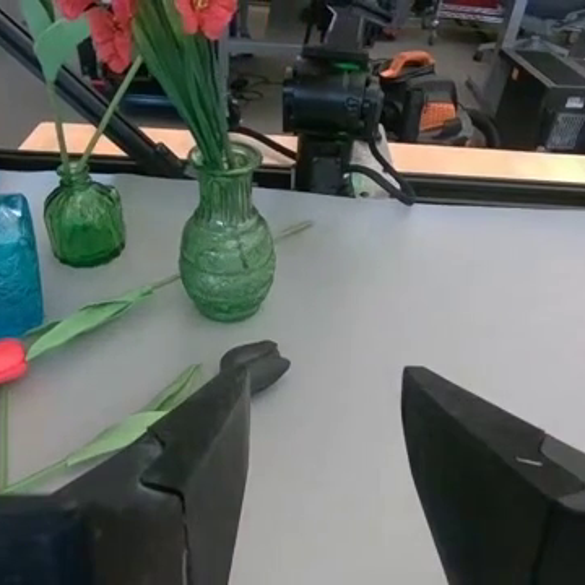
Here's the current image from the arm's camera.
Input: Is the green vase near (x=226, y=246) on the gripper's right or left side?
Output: left
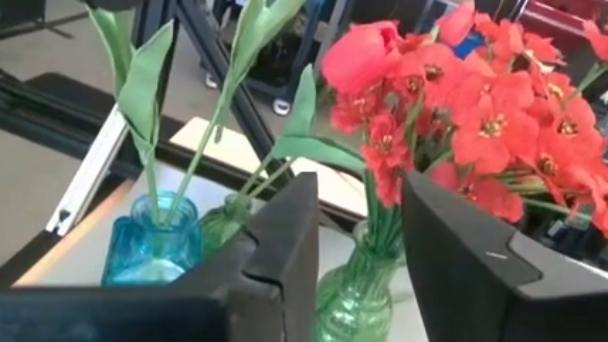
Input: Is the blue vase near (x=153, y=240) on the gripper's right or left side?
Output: left
